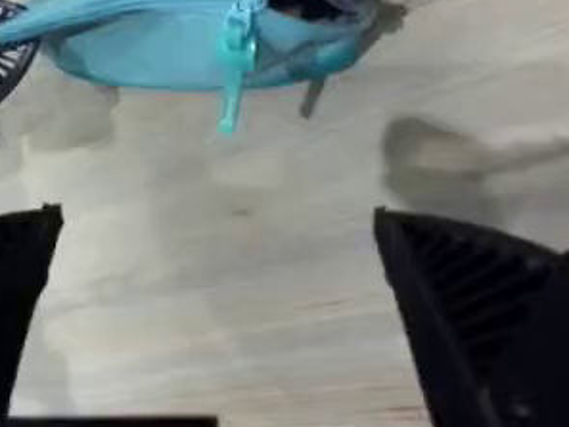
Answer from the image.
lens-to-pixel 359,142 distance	14.9 inches.
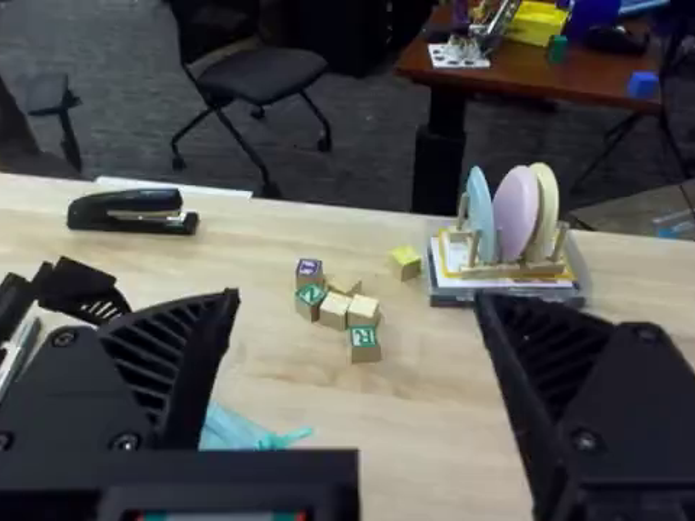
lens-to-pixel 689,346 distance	23.7 inches.
